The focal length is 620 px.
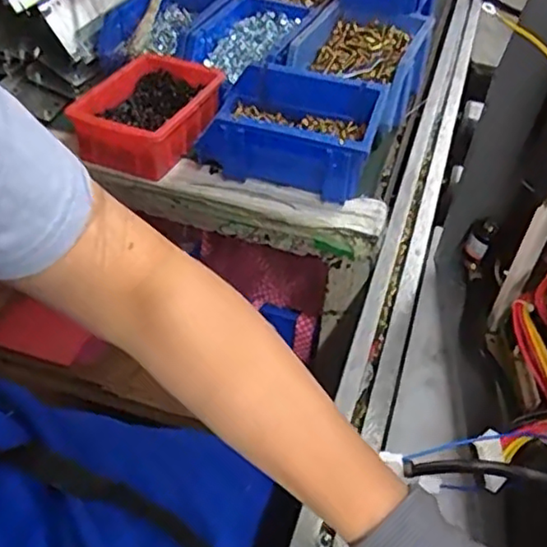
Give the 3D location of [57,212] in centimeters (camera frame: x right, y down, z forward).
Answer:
(-10.6, -3.0, 30.9)

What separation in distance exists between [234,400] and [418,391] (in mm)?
185

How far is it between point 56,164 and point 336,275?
1.046ft

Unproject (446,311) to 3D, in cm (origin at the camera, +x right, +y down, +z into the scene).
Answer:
(14.4, 3.1, 51.5)

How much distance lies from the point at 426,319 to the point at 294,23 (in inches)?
15.59

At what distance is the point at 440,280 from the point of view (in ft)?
1.75

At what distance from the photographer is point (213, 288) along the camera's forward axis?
0.37m

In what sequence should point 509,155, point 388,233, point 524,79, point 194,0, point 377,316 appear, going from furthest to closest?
point 194,0, point 388,233, point 377,316, point 509,155, point 524,79

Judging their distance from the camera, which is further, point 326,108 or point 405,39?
point 405,39

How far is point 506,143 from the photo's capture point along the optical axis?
0.46 meters

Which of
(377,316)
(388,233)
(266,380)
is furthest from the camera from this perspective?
(388,233)

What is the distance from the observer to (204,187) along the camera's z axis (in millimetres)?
576

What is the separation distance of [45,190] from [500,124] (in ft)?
1.04

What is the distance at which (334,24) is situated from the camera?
0.71 metres

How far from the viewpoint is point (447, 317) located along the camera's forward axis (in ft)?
1.68

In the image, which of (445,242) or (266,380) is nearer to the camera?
(266,380)

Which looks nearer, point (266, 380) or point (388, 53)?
point (266, 380)

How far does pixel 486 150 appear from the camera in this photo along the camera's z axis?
47.0 cm

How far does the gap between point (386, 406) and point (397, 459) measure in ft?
0.39

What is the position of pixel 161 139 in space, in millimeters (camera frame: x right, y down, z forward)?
(-98, -118, 549)

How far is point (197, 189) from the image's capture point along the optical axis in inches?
22.65

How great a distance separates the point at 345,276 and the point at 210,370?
25.3 cm

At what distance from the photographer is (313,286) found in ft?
2.41
